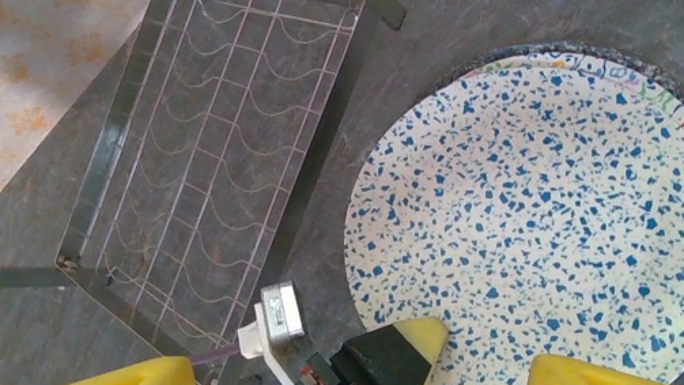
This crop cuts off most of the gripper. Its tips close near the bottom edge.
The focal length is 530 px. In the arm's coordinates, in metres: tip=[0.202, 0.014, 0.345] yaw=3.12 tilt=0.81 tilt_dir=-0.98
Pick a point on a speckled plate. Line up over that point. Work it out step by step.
Speckled plate: at (541, 208)
Spot straight below the gripper: (597, 304)
Error right in the image ≈ -0.031 m
Error up in the image ≈ 0.065 m
Image right, in the arm's axes = (cos(yaw), sin(yaw)) = (cos(3.12), sin(3.12)) = (-1.000, 0.022)
Image up, in the arm's axes = (-sin(yaw), cos(yaw)) = (-0.022, -1.000)
Move = error right × image right + error up × image up = -0.031 × (-1.000, 0.022) + 0.065 × (-0.022, -1.000) = (0.030, -0.066) m
New position = tip + move = (0.202, 0.014) + (0.030, -0.066) = (0.232, -0.052) m
Distance to move = √(0.030² + (-0.066)²) = 0.072 m
Lined up before moving (within 0.02 m)? 0.072 ≥ 0.02, so no
